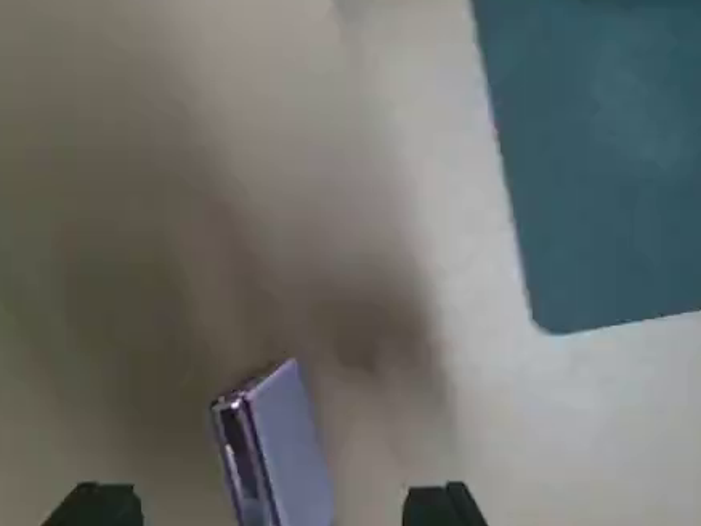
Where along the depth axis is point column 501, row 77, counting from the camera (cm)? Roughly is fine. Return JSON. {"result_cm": 27}
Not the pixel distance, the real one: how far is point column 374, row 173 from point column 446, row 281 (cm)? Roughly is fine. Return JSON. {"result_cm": 6}
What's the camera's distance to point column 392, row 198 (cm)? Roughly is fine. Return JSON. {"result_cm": 27}
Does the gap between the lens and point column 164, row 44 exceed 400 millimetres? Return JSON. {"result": false}
